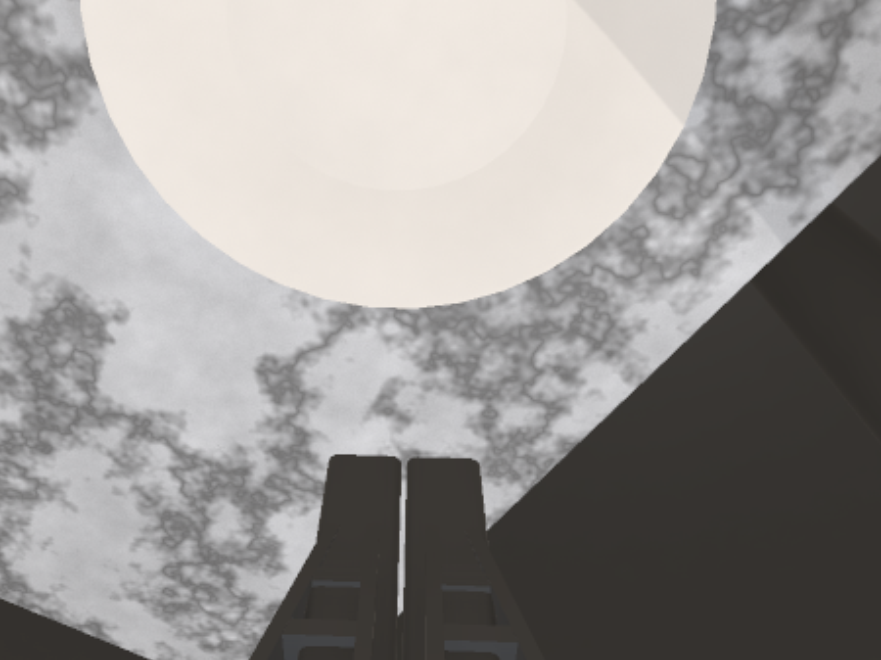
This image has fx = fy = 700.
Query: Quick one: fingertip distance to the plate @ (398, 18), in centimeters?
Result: About 24.0 cm straight-line.
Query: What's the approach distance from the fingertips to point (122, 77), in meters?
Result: Estimated 0.223 m.
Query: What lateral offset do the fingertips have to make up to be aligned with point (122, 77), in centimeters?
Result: Maybe 12.6 cm left.
